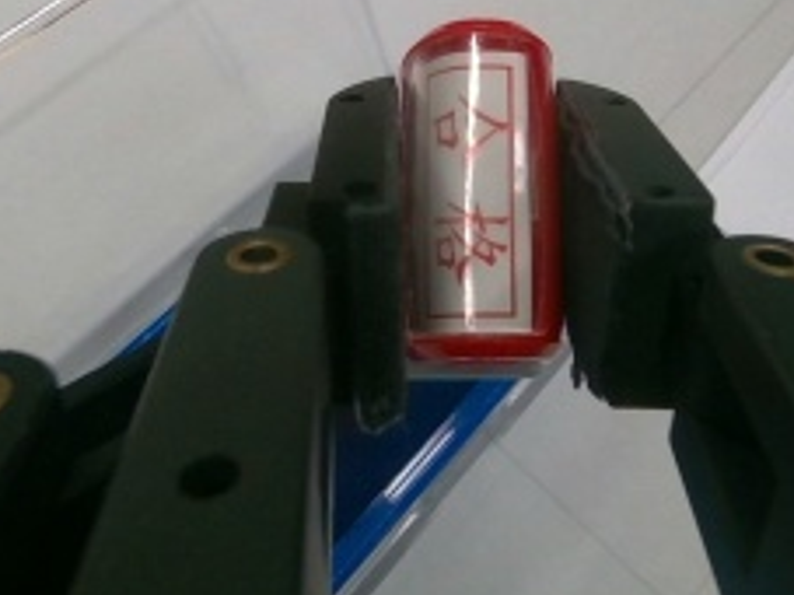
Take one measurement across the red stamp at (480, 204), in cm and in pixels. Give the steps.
Physical size ≈ 4.6 cm
Opposite edges: (475, 22), (485, 357)
Size in pixels = sqrt((485 - 475)^2 + (357 - 22)^2) = 335 px
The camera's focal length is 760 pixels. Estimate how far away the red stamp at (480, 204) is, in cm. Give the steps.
Distance from the camera = focal length * physical size / size in pixels = 760 * 4.6 / 335 = 10.4 cm
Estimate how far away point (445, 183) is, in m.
0.103
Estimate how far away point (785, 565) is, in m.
0.061
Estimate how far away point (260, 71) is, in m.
0.262
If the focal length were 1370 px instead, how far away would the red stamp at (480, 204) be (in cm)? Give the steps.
Distance from the camera = focal length * physical size / size in pixels = 1370 * 4.6 / 335 = 18.8 cm
